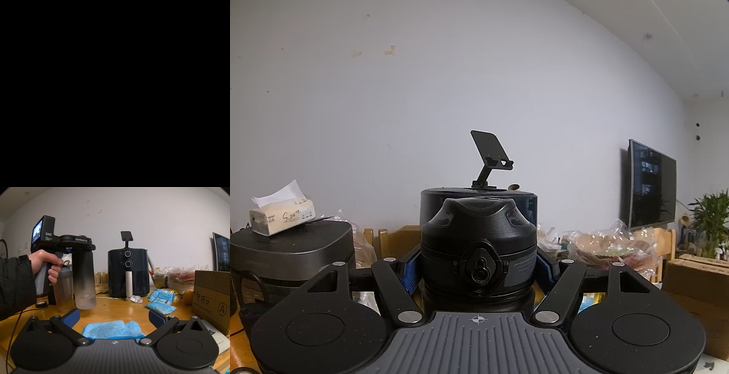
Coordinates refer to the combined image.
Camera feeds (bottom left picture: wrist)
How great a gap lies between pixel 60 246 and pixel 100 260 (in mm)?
830

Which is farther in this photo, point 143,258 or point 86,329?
point 143,258

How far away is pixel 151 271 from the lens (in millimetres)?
797

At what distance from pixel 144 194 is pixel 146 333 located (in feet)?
4.439

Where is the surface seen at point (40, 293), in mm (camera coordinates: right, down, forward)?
(-170, 21, 205)

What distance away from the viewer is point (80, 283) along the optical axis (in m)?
0.320

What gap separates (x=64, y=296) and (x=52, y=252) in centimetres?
20.7

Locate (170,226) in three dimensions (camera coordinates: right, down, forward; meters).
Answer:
(0.610, -0.622, 0.907)

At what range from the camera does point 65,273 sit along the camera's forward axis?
374 millimetres

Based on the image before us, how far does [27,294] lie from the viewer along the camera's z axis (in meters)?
0.168

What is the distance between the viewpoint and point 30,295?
17.5 centimetres

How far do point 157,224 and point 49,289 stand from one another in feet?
3.678

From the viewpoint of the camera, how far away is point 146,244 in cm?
97.7

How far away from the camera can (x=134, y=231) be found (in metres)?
0.971

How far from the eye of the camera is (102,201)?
0.947 meters

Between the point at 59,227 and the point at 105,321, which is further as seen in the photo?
the point at 59,227
